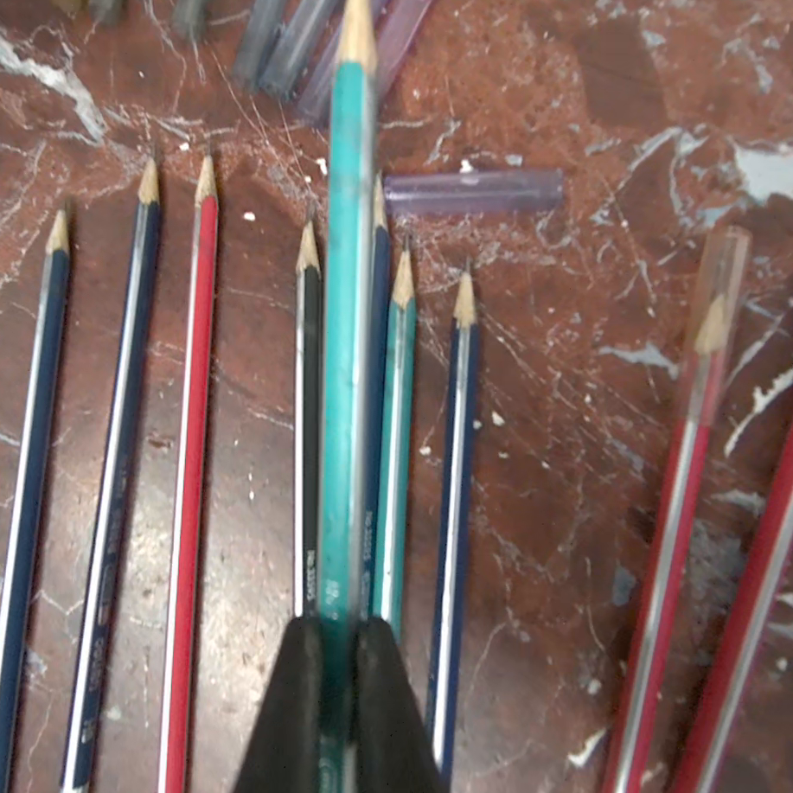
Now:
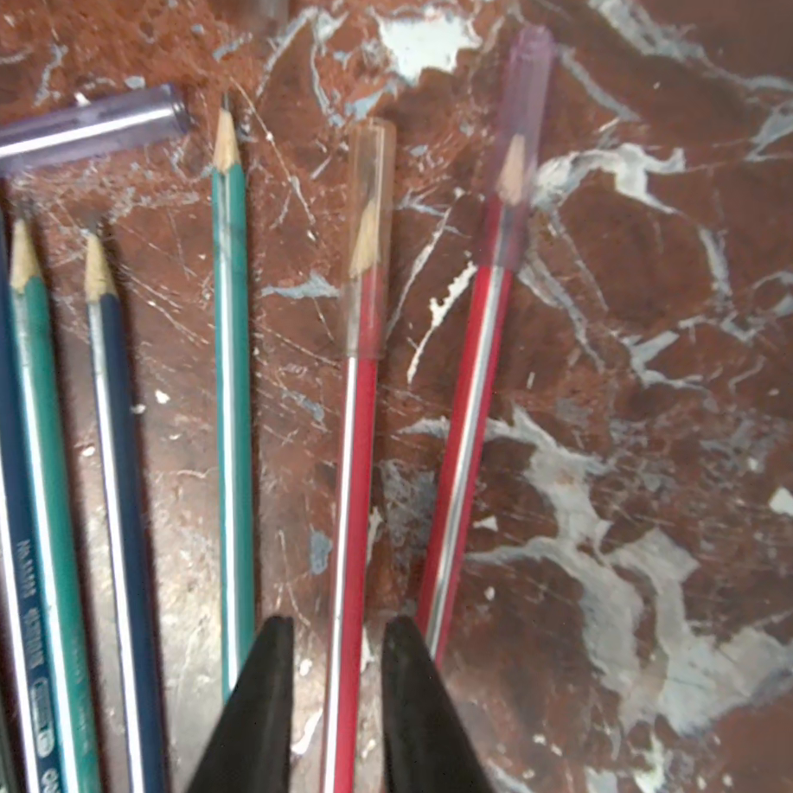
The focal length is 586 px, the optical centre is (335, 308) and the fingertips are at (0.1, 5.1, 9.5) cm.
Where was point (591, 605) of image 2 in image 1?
out of view
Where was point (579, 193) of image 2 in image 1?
out of view
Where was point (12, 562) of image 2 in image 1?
[358, 528]
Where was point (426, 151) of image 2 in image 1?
[766, 262]
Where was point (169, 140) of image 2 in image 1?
[537, 211]
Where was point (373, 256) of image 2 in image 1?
[720, 341]
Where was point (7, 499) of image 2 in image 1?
[361, 475]
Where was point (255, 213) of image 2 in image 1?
[603, 283]
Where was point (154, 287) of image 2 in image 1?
[504, 326]
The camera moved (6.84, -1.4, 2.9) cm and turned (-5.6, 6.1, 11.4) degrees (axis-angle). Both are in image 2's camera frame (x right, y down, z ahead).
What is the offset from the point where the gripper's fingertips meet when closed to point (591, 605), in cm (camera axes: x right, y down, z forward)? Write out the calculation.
Match in image 1: out of view, so can't triangulate
Depth by eye ≈ 12.3 cm
Right of the camera ≈ 5.4 cm
Down from the camera ≈ 5.8 cm
Offset = (right, down, depth) − fingertips = (5.4, 5.8, 12.3) − (0.1, 5.1, 9.5) = (5.3, 0.7, 2.8) cm
Between the fingers? no
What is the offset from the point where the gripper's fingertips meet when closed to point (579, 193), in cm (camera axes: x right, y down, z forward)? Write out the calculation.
Match in image 1: out of view, so can't triangulate
Depth by eye ≈ 12.6 cm
Right of the camera ≈ 5.3 cm
Down from the camera ≈ -2.3 cm
Offset = (right, down, depth) − fingertips = (5.3, -2.3, 12.6) − (0.1, 5.1, 9.5) = (5.2, -7.4, 3.1) cm
Between the fingers? no
